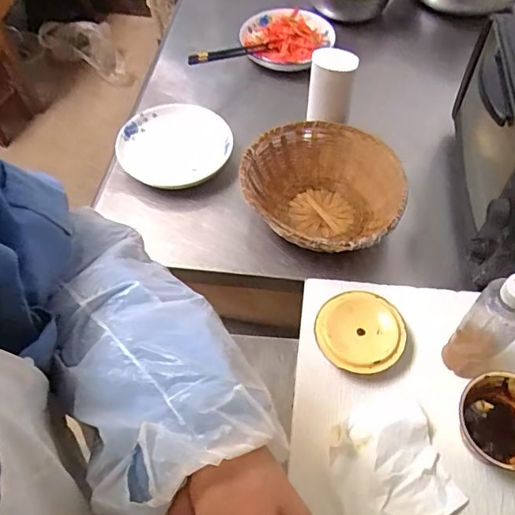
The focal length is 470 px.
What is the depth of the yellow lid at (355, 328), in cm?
60.0
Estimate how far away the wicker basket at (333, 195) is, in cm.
71.7
